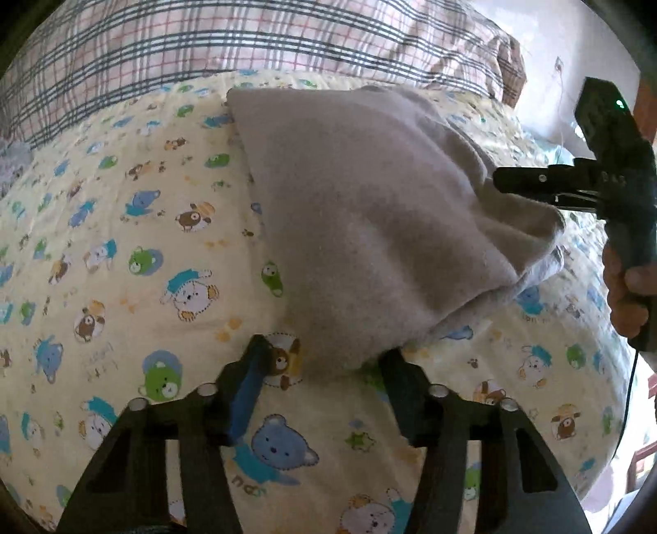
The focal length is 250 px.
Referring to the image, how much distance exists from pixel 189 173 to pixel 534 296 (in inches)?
12.25

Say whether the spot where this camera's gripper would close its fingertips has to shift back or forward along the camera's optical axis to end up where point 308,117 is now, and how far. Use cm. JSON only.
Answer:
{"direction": "forward", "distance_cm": 2.4}

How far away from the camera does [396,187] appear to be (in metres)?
0.130

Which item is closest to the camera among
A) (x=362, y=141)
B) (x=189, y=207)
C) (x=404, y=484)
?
(x=404, y=484)

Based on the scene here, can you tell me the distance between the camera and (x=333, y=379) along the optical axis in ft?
0.372

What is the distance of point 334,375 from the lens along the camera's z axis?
4.51 inches

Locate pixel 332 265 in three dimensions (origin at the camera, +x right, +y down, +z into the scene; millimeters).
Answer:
(4, -5, 113)

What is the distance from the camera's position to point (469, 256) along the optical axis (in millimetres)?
116

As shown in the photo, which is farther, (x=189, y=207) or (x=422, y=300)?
(x=189, y=207)

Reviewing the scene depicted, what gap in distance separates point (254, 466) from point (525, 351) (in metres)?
0.185

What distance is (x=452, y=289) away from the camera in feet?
0.376

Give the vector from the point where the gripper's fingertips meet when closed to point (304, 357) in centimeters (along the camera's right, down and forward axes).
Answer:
(-0.9, 0.4, -1.3)

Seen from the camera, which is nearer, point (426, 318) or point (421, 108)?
point (426, 318)

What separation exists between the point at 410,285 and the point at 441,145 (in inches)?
5.62

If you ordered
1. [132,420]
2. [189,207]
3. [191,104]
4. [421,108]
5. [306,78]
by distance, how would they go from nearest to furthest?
[132,420] → [189,207] → [421,108] → [191,104] → [306,78]

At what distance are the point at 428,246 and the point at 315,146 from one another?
8.8 centimetres

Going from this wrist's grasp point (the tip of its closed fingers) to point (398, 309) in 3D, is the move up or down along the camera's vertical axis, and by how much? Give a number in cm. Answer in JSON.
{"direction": "up", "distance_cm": 2.0}

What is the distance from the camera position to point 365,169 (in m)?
0.132

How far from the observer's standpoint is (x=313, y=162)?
0.134 m

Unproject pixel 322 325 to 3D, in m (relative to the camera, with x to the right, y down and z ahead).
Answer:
(0.000, 0.021, 0.106)

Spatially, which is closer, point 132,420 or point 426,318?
point 132,420

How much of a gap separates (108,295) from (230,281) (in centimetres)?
8.6

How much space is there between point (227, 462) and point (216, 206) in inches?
6.39

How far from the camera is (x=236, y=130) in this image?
228 mm

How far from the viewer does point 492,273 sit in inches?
4.56

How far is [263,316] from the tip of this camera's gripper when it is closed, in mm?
34

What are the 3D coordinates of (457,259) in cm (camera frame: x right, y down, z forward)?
(6.8, -0.9, 11.6)
